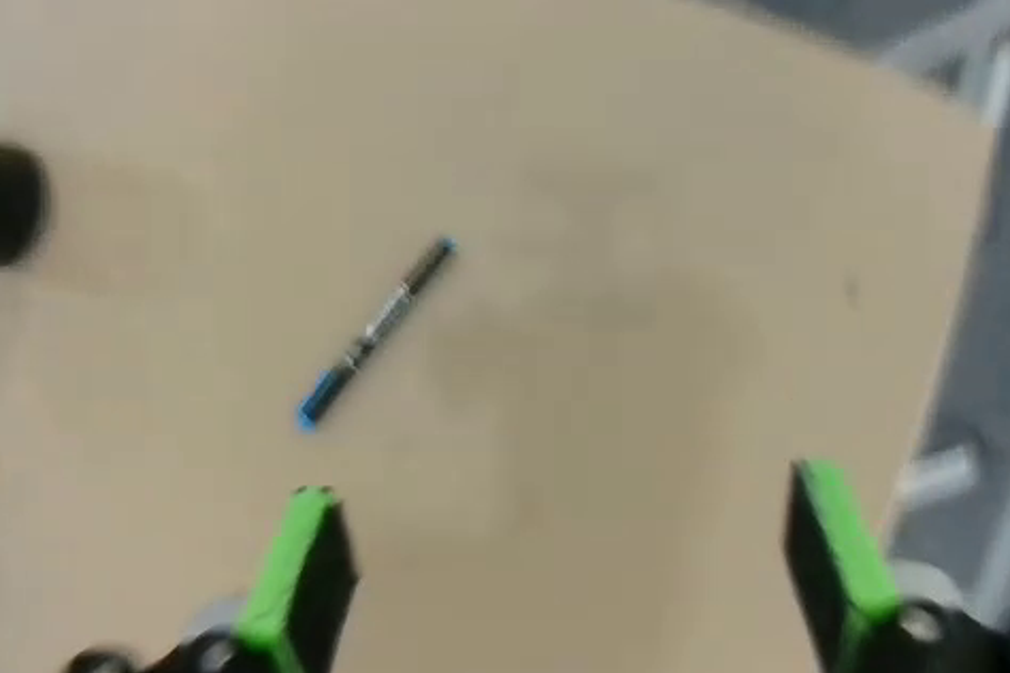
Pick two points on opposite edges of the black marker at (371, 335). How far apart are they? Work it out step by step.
True size ≈ 13.2 cm
Opposite edges: (300, 424), (449, 239)
Apparent size = sqrt((449 - 300)^2 + (424 - 239)^2) = 238 px
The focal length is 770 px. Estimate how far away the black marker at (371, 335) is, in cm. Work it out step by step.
Depth = focal length * true size / apparent size = 770 * 13.2 / 238 = 42.7 cm
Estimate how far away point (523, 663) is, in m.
0.44
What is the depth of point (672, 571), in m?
0.44
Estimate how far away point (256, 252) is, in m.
0.41
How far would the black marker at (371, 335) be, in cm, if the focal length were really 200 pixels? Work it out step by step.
Depth = focal length * true size / apparent size = 200 * 13.2 / 238 = 11.1 cm
